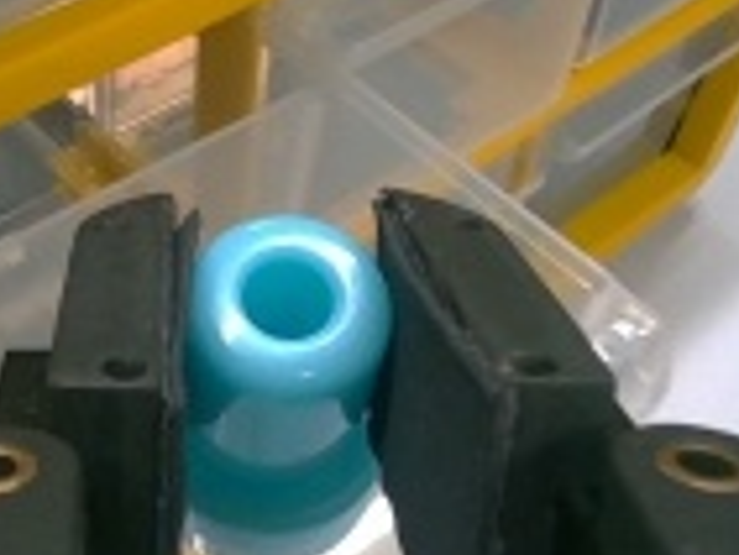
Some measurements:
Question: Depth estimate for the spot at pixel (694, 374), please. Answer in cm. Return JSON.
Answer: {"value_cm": 43.4}

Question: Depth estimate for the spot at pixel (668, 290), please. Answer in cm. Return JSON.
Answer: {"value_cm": 45.9}

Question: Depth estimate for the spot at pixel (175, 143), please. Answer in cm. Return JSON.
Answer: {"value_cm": 23.0}

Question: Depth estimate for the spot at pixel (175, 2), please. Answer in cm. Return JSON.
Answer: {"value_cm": 19.0}

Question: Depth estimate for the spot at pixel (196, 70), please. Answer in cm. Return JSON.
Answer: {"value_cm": 22.0}

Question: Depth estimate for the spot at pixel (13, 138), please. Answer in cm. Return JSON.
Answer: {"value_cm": 19.5}

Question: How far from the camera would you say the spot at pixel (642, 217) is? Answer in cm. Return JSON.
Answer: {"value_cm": 45.1}

